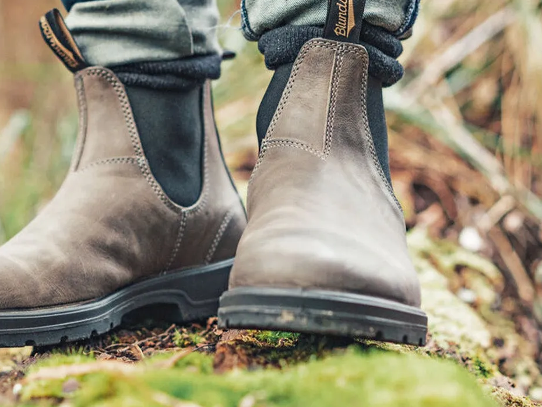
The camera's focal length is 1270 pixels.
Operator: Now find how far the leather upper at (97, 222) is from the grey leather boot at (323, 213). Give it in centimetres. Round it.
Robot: 14
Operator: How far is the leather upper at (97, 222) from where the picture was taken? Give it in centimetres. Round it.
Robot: 72
